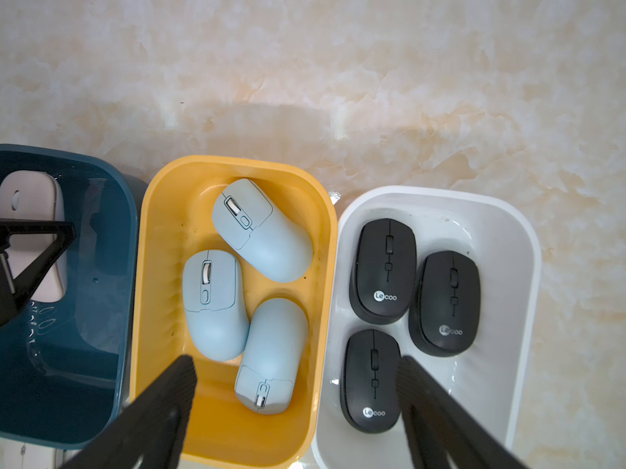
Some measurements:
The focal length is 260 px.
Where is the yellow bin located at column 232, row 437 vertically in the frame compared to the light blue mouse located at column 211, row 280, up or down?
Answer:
Down.
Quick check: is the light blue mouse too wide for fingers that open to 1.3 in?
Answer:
Yes.
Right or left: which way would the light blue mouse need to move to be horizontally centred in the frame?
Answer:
Right.
